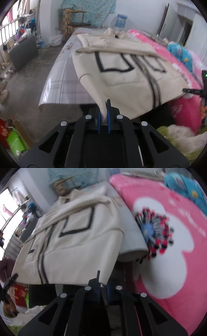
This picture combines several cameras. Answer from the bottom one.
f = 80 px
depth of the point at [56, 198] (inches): 57
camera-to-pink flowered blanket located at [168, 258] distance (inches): 4
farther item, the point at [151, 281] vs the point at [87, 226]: point at [87, 226]
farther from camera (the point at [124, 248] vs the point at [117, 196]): point at [117, 196]
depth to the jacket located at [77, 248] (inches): 7
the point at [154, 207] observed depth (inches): 6
